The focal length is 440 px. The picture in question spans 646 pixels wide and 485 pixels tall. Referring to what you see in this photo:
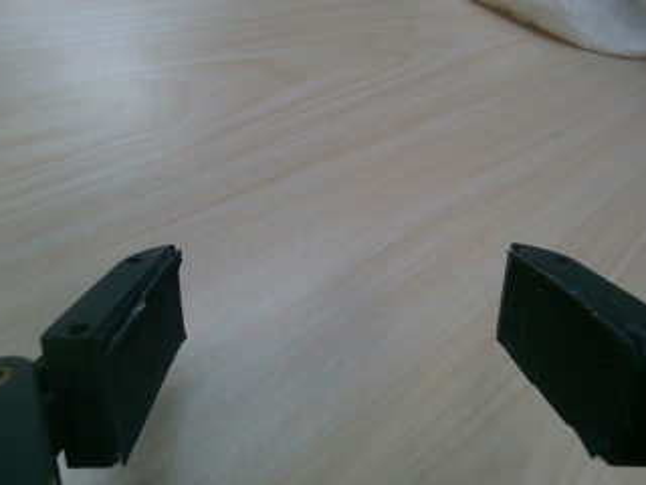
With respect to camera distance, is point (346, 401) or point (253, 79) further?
point (253, 79)

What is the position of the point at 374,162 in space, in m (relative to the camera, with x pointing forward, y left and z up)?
(0.193, -0.022, 0.035)

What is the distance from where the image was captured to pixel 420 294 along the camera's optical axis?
0.527ft

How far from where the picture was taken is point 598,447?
0.074m

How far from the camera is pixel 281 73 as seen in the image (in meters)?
0.210

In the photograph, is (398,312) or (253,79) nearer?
(398,312)

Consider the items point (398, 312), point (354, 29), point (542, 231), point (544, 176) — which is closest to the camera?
point (398, 312)

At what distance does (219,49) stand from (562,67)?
0.233 metres

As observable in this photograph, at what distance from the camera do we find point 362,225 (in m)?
0.171

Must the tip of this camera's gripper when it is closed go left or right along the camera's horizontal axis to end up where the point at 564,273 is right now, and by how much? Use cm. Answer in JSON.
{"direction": "right", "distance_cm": 4.2}

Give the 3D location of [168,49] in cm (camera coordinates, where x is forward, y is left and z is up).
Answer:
(19.7, 7.1, 8.8)

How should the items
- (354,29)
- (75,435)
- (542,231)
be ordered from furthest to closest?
(354,29)
(542,231)
(75,435)

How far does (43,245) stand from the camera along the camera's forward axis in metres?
0.129

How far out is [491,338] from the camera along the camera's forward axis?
0.158m

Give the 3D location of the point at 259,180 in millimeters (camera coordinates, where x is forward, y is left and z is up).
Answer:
(169, 25, 24)

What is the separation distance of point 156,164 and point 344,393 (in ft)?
0.339

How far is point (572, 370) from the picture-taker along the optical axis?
78 mm

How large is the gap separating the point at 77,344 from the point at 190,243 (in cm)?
8.6

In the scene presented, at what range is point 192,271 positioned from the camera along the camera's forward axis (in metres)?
0.139

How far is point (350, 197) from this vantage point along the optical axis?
0.178m

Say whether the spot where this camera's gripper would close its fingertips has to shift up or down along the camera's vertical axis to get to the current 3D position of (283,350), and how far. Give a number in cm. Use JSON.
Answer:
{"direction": "down", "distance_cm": 2.5}

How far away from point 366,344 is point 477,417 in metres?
0.041

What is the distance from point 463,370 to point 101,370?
0.119 meters

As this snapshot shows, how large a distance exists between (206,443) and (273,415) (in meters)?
0.019

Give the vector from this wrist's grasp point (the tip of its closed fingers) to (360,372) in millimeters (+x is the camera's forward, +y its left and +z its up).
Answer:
(23, -8, -33)

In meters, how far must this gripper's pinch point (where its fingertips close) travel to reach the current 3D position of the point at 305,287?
0.036
